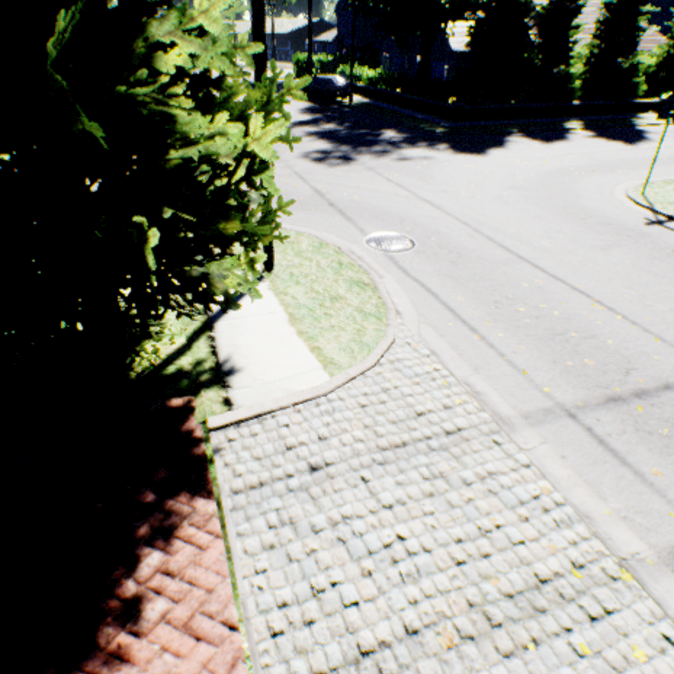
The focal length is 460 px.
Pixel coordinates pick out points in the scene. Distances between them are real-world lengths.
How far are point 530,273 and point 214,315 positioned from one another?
20.6 ft

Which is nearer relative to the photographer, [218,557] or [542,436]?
[218,557]

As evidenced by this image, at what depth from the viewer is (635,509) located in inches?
195

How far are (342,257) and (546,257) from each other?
4456 mm

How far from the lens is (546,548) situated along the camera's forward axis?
456cm

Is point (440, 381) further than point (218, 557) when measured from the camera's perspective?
Yes

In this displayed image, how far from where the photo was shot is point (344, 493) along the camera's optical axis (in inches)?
194

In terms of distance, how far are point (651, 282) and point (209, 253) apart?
8.50m

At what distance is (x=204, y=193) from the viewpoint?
4.24 meters

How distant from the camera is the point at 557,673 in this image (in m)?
3.71

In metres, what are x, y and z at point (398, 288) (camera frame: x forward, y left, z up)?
(8.72, -1.15, 0.94)

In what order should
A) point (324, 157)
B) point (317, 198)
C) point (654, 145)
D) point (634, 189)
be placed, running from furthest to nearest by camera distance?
point (654, 145)
point (324, 157)
point (634, 189)
point (317, 198)

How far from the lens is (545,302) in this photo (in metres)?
8.44

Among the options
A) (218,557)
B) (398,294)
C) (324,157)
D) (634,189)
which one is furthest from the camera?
(324,157)

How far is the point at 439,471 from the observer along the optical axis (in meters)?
5.22

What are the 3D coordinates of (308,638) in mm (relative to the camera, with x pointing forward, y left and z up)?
(3858, 231, -2336)

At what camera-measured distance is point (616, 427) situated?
232 inches

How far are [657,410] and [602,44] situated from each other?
3046cm

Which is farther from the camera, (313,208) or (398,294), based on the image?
(313,208)

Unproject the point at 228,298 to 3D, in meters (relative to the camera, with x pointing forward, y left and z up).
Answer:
(5.11, 1.21, 0.44)

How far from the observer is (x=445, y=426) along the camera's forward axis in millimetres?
5772

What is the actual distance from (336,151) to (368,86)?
19.4m

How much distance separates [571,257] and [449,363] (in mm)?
5220
